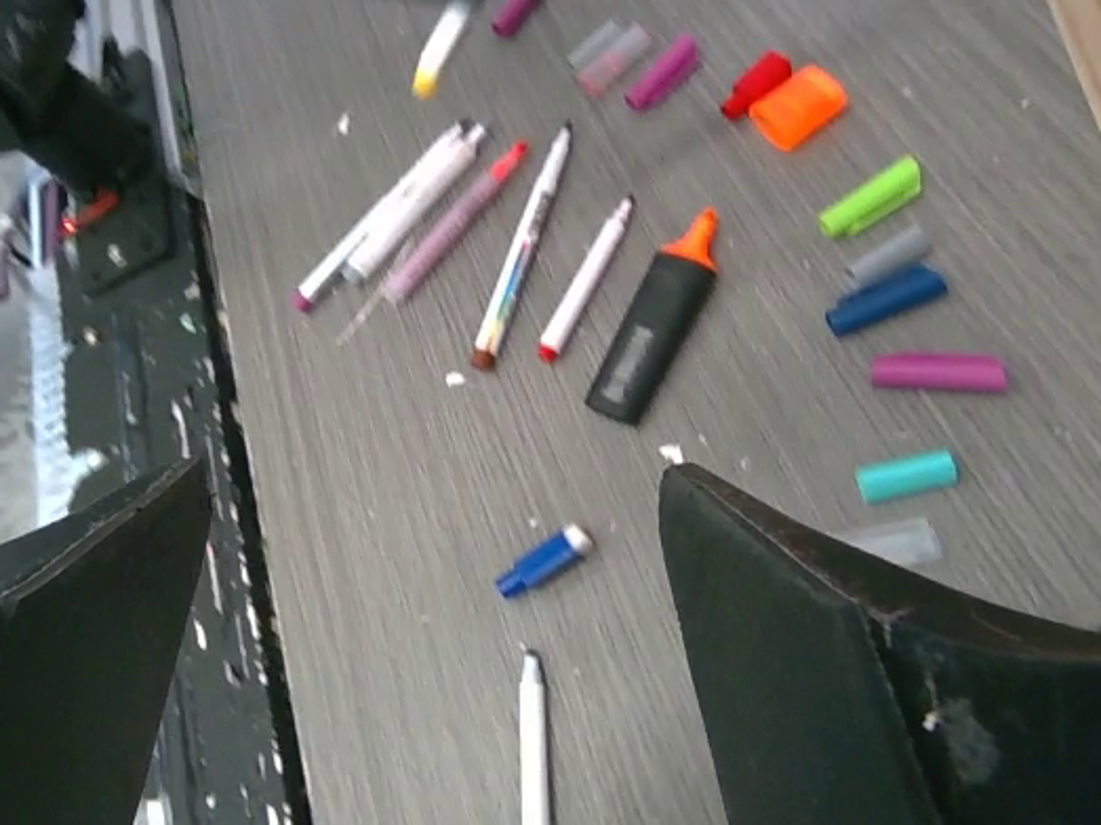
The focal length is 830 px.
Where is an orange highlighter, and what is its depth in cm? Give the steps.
Location: (672, 295)
Edge pixels: (610, 418), (714, 211)
Size in pixels = sqrt((714 - 610)^2 + (418 - 211)^2) = 232 px
Physical size ≈ 10.1 cm
Distance = focal length * physical size / size in pixels = 830 * 10.1 / 232 = 36.1 cm
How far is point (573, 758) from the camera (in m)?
0.301
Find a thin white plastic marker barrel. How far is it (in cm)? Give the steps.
Location: (405, 213)
Edge pixels: (348, 281), (481, 126)
Size in pixels = sqrt((481 - 348)^2 + (281 - 126)^2) = 204 px
Physical size ≈ 10.6 cm
Distance = focal length * physical size / size in pixels = 830 * 10.6 / 204 = 43.1 cm
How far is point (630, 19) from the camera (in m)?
0.423
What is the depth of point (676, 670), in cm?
29.9
